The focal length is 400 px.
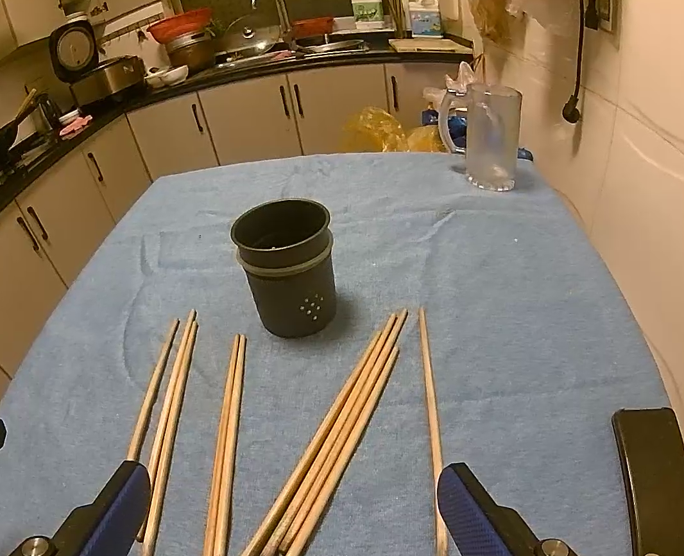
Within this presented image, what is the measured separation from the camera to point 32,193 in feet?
3.053

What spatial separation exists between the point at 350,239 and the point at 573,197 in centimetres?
55.1

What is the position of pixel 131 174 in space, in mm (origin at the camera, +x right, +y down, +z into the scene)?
(-879, -485, 1498)

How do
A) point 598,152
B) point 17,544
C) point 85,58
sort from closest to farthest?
1. point 17,544
2. point 598,152
3. point 85,58

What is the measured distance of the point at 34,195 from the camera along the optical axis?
3.088 feet

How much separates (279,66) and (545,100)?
3.205ft

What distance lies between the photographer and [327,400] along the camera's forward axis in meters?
0.296

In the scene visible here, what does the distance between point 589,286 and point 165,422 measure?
1.477ft

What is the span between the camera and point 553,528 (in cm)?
19.9

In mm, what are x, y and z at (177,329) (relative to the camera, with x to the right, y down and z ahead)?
(-166, 49, 371)

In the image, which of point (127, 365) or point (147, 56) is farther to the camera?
point (147, 56)

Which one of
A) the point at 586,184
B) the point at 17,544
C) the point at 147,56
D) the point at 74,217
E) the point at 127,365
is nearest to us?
the point at 17,544

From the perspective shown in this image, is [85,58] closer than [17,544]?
No

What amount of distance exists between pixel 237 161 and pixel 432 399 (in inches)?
60.88

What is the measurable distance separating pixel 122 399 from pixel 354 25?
1979mm

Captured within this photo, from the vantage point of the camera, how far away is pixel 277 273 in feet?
0.981

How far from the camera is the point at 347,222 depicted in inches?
19.44

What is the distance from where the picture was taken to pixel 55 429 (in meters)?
0.281

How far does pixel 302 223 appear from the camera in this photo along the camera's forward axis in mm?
345

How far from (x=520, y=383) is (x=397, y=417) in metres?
0.110

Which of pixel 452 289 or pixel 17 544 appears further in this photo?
pixel 452 289

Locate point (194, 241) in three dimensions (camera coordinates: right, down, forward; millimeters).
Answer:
(-192, -53, 497)

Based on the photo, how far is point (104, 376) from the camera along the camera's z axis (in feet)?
1.078
